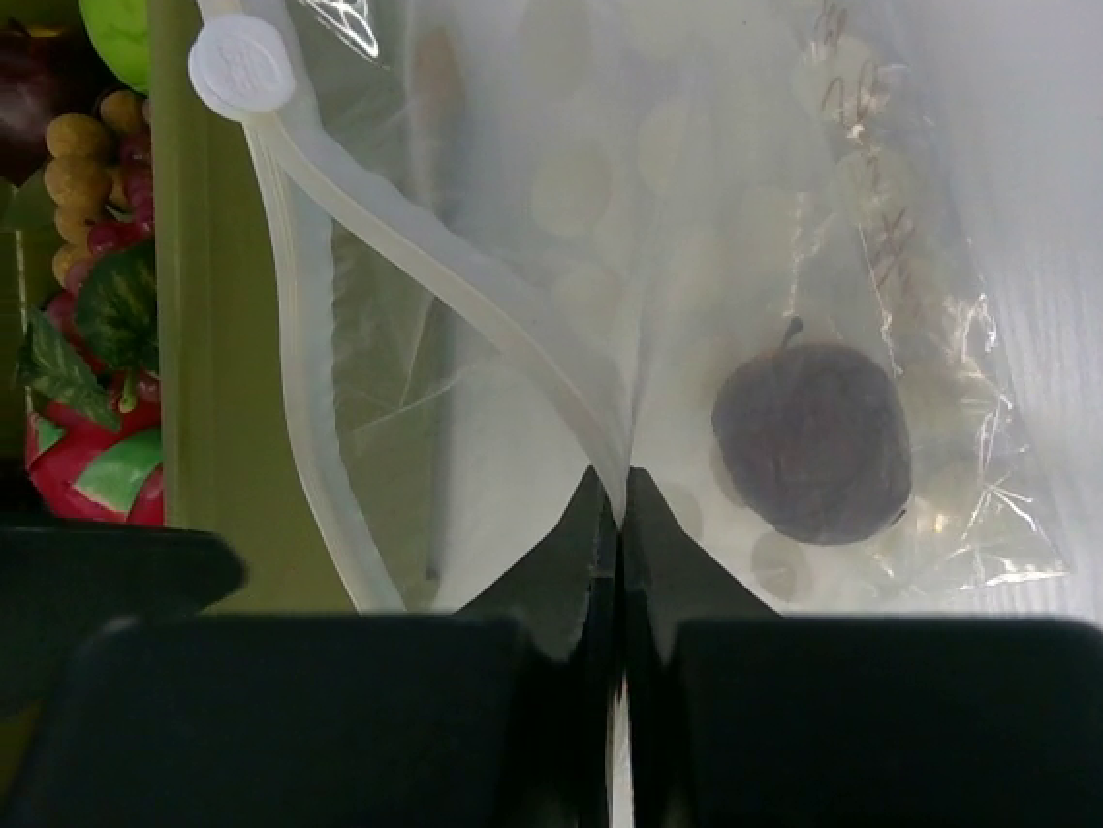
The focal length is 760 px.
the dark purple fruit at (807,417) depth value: 28.5 cm
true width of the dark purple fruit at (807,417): 6.8 cm
